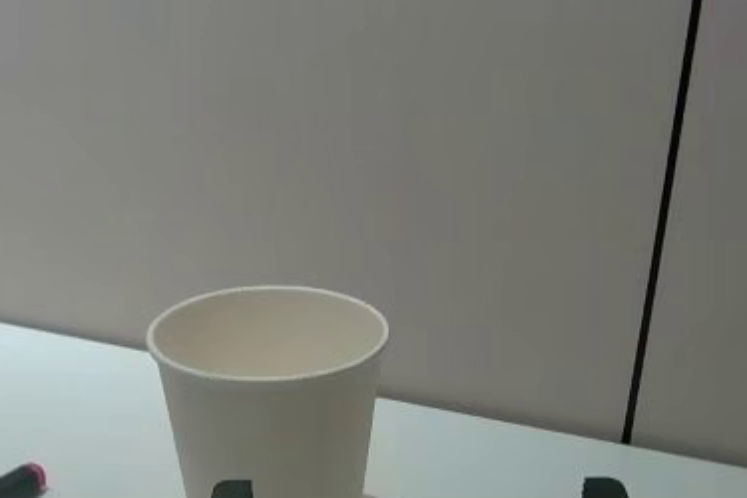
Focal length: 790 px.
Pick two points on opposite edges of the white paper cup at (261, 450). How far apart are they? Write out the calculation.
Actual size ≈ 7.1 cm
Endpoints: (181, 470), (371, 423)
Size in the image = sqrt((371 - 181)^2 + (470 - 423)^2) = 196 px
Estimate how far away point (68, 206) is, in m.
0.520
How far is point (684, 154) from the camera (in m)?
0.374
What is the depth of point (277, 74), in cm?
43.2
